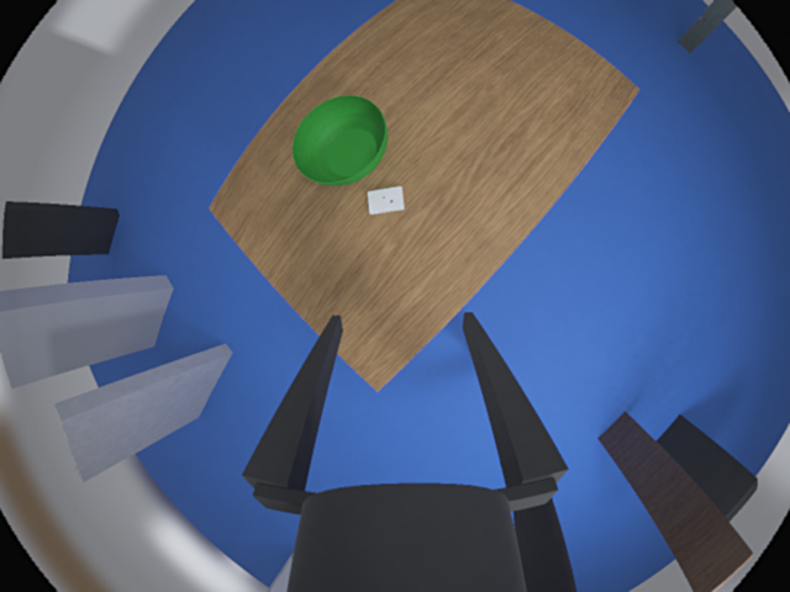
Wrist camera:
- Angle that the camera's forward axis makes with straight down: 13 deg
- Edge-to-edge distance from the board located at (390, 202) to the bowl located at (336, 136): 27 mm
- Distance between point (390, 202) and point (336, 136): 189 mm
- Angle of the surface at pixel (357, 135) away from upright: 88 deg
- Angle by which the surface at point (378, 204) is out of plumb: 89 deg
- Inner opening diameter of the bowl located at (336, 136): 173 mm
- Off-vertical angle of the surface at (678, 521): 0 deg
